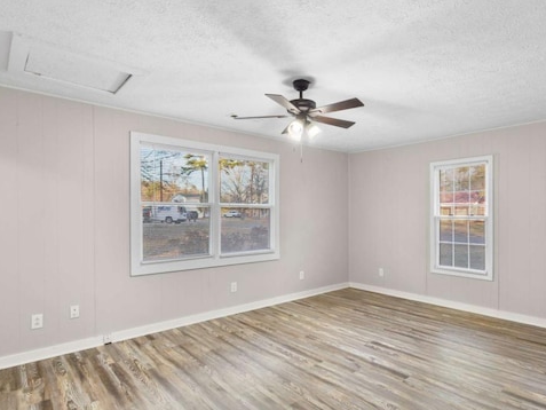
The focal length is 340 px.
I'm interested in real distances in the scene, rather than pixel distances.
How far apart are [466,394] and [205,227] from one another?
333 centimetres

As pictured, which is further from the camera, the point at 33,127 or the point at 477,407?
the point at 33,127

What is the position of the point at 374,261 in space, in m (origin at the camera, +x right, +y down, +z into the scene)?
(1.78, 0.98, 5.83)

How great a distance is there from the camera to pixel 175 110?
394 centimetres

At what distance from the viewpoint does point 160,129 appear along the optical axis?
4.17 metres

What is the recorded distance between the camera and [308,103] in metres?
2.96

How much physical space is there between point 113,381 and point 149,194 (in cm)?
201

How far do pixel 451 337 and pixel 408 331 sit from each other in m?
0.46

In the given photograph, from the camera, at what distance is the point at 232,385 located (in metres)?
2.77

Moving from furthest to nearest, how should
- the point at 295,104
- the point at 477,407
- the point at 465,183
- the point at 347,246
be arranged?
1. the point at 347,246
2. the point at 465,183
3. the point at 295,104
4. the point at 477,407

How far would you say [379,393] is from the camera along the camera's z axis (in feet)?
8.39

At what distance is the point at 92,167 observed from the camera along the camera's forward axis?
374cm

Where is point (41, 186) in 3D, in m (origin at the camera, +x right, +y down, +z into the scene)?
(-2.19, -0.18, 3.46)

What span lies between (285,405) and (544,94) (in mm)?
3591

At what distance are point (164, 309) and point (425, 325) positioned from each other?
313 centimetres

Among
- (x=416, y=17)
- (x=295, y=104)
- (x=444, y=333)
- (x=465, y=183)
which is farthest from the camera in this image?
(x=465, y=183)

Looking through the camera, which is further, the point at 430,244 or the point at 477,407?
the point at 430,244

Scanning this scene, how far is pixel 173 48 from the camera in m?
2.45

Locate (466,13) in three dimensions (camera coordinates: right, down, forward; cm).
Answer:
(110, -109, 188)

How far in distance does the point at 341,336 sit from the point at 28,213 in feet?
11.0

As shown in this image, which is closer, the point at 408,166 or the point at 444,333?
the point at 444,333

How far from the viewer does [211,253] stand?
4.58 metres

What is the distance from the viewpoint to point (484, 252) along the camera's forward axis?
14.8ft
